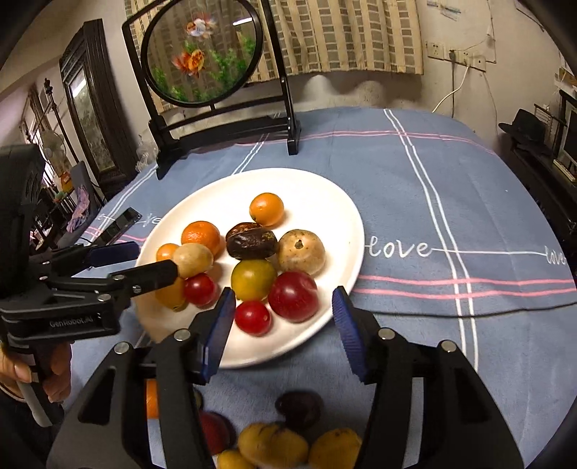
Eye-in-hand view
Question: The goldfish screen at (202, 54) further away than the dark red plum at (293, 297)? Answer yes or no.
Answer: yes

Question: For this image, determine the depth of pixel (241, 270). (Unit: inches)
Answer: approximately 7.0 in

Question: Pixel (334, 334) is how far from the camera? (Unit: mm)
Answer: approximately 161 mm

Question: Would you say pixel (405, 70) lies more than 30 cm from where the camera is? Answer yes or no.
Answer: yes

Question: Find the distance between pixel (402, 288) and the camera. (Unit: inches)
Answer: approximately 6.8 in

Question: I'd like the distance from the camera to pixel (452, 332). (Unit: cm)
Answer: approximately 13.0 cm

